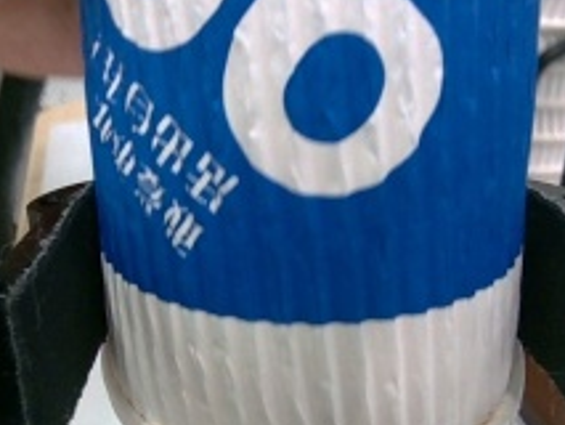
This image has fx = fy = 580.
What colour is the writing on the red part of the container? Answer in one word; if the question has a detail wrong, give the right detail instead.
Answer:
Blue
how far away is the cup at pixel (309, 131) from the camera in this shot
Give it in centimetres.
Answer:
7.1 centimeters
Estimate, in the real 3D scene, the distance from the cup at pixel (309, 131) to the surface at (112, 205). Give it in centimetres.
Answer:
3.2 centimeters
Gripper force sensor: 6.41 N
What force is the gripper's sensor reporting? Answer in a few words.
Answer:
6.41 N
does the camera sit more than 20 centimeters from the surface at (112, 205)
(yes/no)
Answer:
no
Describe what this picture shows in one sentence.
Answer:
A ribbed blue and white paper cup with white lettering is seen close up between two dark gripper jaws.
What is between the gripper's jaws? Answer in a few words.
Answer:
A ribbed paper cup
